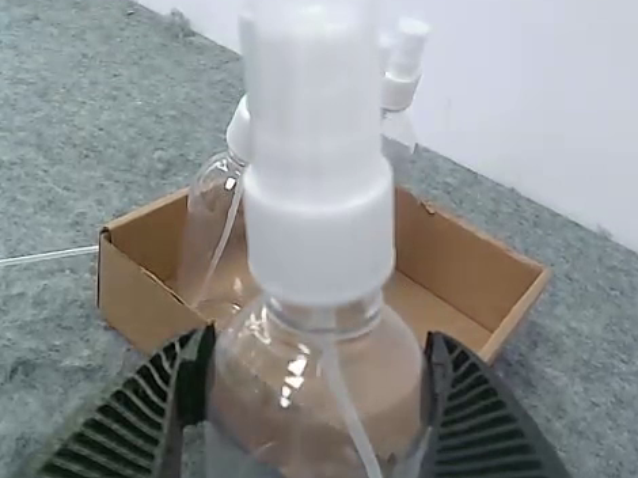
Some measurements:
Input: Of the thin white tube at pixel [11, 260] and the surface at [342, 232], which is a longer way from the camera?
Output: the thin white tube at pixel [11, 260]
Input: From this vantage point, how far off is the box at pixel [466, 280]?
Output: around 33.8 cm
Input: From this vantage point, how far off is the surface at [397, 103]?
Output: around 28.4 cm
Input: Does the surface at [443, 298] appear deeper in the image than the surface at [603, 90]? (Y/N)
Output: N
